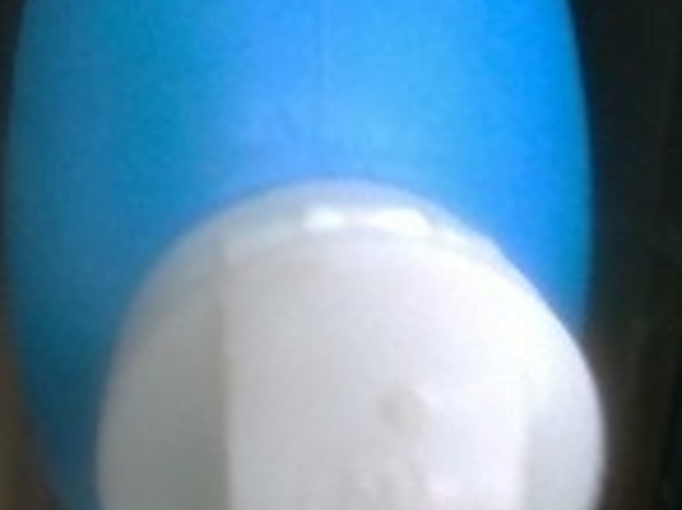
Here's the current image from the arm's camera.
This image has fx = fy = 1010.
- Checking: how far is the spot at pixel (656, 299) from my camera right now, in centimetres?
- 11.1 centimetres
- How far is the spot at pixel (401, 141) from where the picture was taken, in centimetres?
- 7.1 centimetres
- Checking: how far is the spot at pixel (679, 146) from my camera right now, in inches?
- 4.7 inches
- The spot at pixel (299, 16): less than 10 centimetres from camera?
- Yes
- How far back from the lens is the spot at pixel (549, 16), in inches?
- 3.2 inches
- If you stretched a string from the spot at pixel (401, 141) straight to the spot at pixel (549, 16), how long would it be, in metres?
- 0.019 metres
